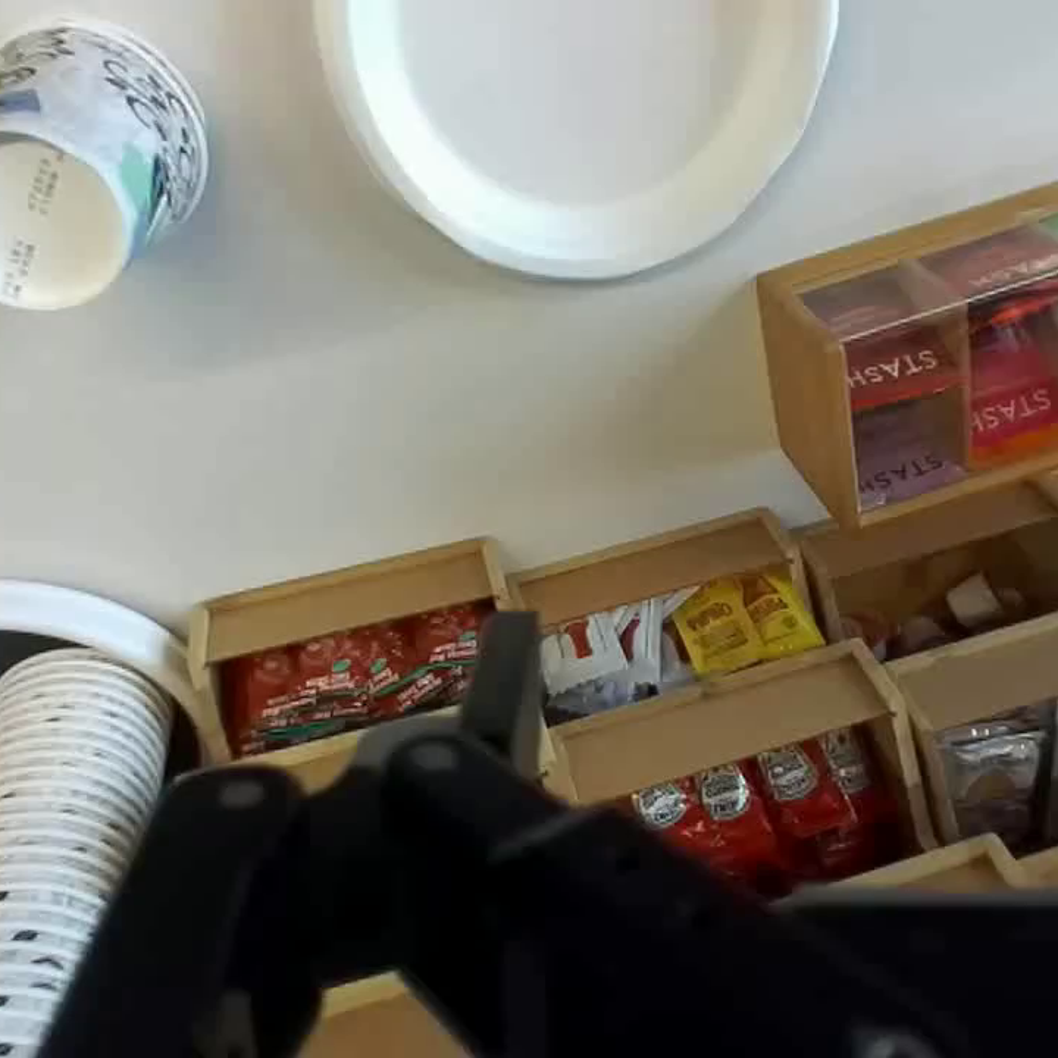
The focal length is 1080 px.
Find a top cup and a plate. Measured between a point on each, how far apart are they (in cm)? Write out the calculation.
Top cup: at (69, 166), depth ≈ 34.5 cm
Plate: at (579, 127), depth ≈ 49.6 cm
Difference in the image plane ≈ 17.2 cm
Depth difference = 49.6 - 34.5 = 15.1 cm
Total distance = sqrt(difference in the image plane^2 + depth difference^2) = sqrt(17.2^2 + 15.1^2) = 22.9 cm
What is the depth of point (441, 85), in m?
0.475
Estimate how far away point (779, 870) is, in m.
0.547
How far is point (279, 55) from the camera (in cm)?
45.4
